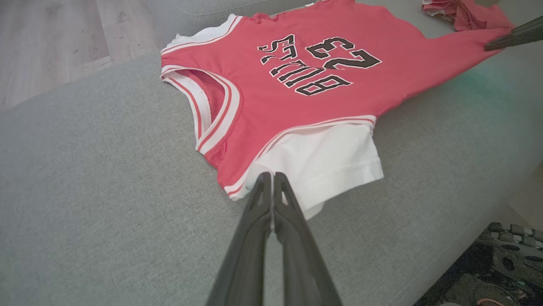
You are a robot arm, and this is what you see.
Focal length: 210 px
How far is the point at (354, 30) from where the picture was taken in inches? Around 13.6 inches.
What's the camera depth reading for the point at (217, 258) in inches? Around 7.1 inches.
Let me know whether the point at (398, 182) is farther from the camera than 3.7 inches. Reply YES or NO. YES.
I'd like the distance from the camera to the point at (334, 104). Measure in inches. Around 9.4 inches.
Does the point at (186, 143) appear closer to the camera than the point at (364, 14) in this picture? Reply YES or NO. YES.
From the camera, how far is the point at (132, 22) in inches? Around 43.2 inches.
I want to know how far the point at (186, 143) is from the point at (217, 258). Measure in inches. Around 5.1 inches.
